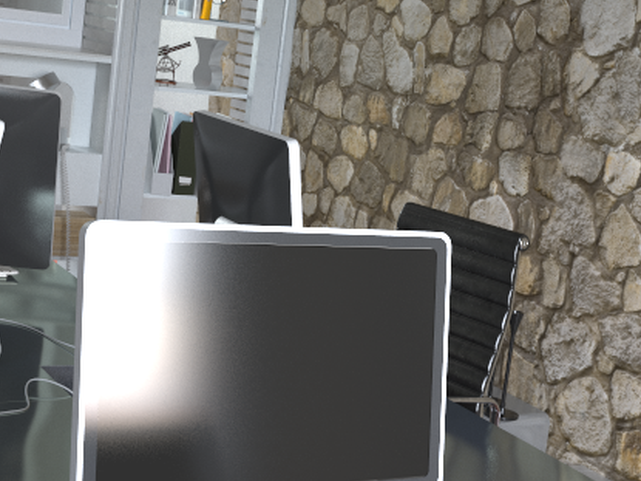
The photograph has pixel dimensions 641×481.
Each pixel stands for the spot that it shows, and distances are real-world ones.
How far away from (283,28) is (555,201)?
175 cm

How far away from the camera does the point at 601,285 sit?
3574mm

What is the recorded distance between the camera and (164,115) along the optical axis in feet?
16.7

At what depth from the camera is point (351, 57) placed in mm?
4780

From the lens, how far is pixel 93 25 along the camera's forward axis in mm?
5058

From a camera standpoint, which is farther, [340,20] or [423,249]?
[340,20]

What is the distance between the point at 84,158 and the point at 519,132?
1736 mm

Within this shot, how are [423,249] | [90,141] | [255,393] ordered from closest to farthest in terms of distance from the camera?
[255,393], [423,249], [90,141]

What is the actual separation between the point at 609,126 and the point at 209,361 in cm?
220

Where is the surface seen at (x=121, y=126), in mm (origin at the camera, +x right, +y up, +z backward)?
(-705, 407, -4929)

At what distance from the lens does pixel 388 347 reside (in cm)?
171

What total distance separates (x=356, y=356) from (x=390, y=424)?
0.10 metres

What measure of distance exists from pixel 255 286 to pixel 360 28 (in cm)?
322

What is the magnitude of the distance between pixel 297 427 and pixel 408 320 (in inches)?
7.8

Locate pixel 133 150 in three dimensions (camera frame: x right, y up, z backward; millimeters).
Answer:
(-669, 323, -4984)

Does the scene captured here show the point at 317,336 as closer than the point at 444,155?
Yes

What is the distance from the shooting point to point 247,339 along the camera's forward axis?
63.7 inches

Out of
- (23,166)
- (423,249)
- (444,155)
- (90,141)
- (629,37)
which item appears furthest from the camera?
(90,141)

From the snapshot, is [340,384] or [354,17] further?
[354,17]

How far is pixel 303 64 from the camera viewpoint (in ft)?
16.8

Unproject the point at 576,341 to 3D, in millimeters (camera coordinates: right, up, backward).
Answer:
(692, -271, -3652)

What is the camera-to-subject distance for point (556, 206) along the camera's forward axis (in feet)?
12.3

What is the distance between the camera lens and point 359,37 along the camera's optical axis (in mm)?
4743
